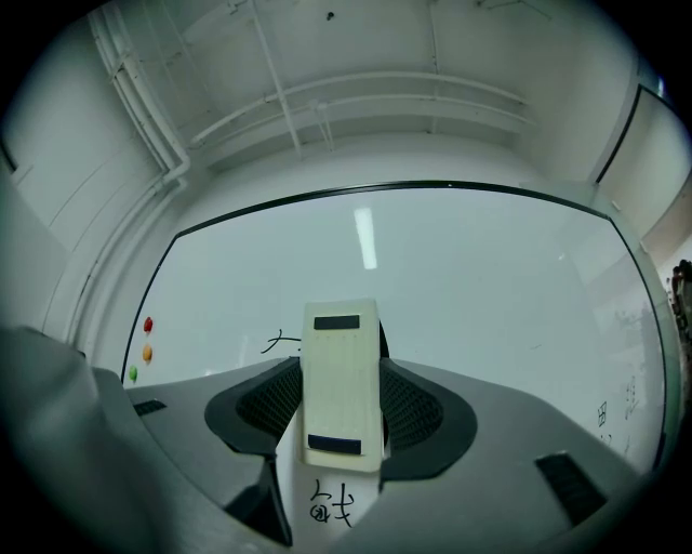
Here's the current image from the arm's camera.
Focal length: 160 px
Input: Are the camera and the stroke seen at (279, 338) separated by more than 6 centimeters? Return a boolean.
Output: True
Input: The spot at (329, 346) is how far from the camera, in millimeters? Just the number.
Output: 106
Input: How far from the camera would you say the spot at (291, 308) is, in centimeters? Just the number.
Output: 15.2
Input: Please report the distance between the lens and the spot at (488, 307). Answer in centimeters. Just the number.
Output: 11.5
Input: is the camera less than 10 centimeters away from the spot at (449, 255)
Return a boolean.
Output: False
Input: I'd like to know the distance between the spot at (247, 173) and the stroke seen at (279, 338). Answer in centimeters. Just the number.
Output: 189.4
